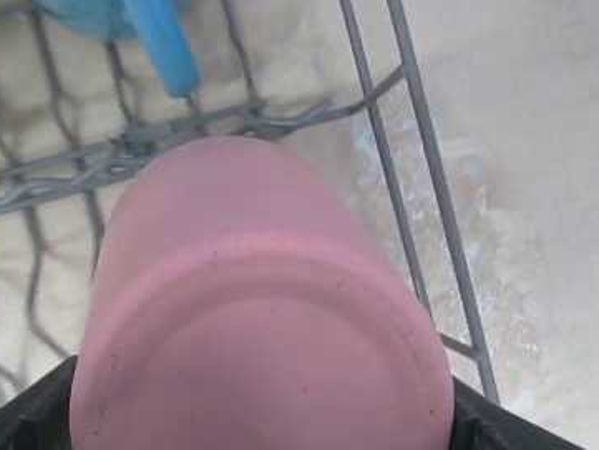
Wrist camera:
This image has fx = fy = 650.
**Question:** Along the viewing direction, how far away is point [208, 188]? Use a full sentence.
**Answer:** Relative to the camera, point [208, 188] sits at a depth of 4.9 in.

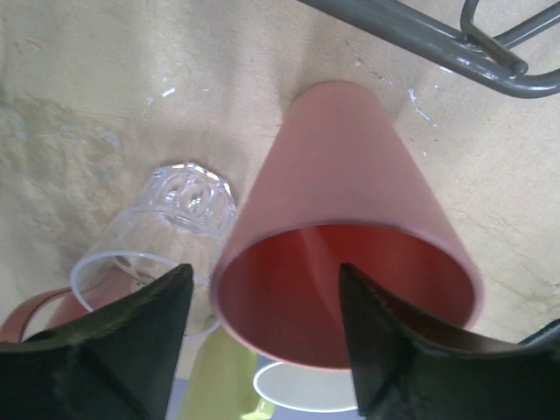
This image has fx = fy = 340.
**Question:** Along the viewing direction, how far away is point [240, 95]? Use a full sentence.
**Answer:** Relative to the camera, point [240, 95] sits at a depth of 7.8 in.

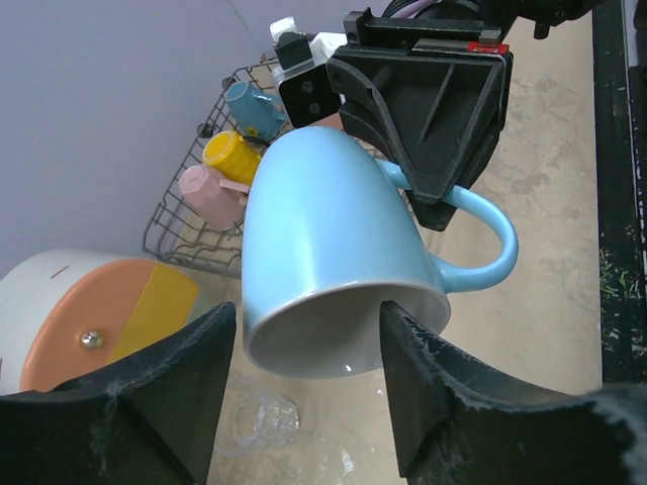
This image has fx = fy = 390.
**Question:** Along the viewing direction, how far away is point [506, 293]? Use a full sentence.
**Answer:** Relative to the camera, point [506, 293] sits at a depth of 18.3 in.

